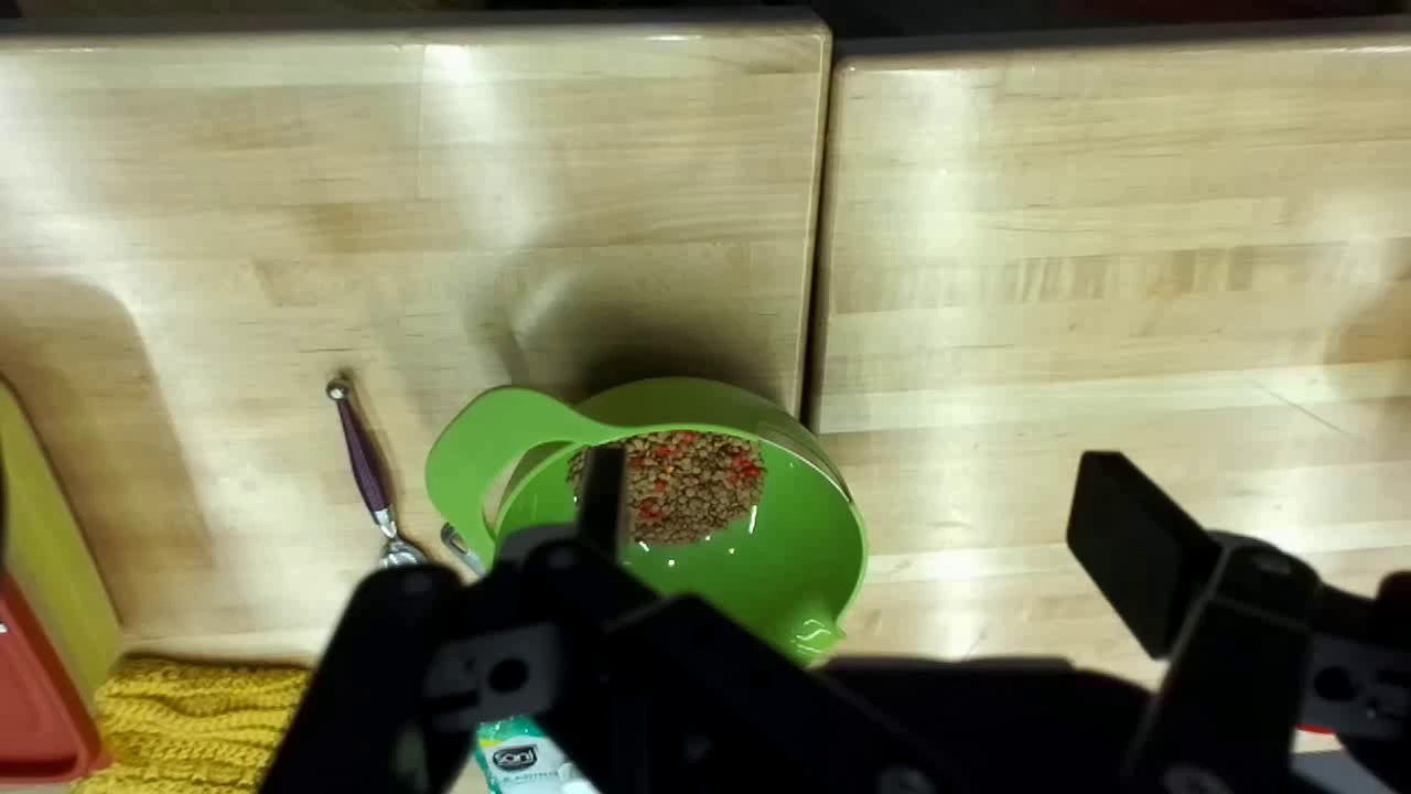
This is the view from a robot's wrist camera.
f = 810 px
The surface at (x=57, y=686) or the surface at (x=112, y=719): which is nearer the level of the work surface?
The surface at (x=112, y=719).
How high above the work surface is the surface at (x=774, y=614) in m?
0.055 metres.
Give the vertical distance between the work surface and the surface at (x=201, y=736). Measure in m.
0.017 metres.
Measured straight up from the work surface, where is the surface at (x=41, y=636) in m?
0.069 metres.
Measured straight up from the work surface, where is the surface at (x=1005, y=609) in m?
0.000 metres.
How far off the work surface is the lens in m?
0.361 metres.
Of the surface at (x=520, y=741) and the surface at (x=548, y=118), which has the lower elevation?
The surface at (x=548, y=118).
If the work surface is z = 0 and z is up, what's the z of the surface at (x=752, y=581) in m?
0.032 metres.
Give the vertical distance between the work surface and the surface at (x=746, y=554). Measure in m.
0.019 metres.
